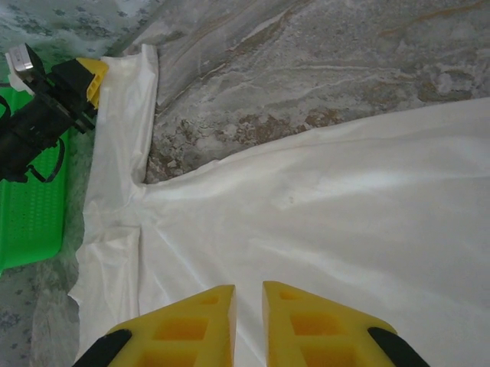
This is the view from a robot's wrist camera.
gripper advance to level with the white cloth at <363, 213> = 0.090 m
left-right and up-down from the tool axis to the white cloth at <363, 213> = right 0.072 m, down 0.024 m
